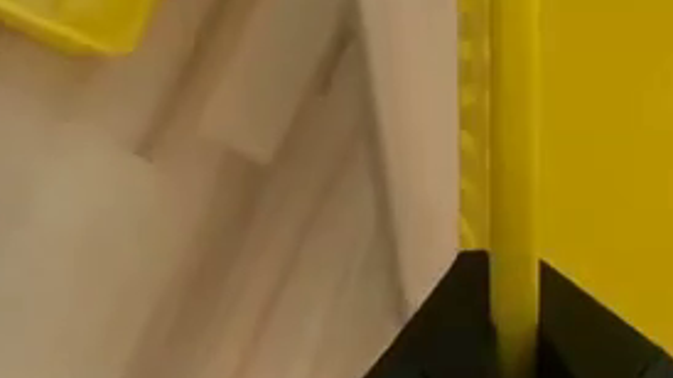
Q: Estimate, in the real 3D scene, the distance from the surface at <185, 359> to the surface at <659, 241>. Use a full sentence.
A: distance from the surface at <185, 359> to the surface at <659, 241> is roughly 269 mm
Q: Distance of the surface at <465, 362> from the lens? Use a full sentence.
A: Along the camera's viewing axis, the surface at <465, 362> is 72 mm out.
Q: whats closer to the camera the surface at <288, 11> or the surface at <659, 241>
Use a full sentence.
A: Between the surface at <659, 241> and the surface at <288, 11>, the nearer to the camera turns out to be the surface at <659, 241>.
Q: Determine whether the surface at <342, 153> is located at a distance greater than 230 mm from the camera. (yes/no)
A: Yes
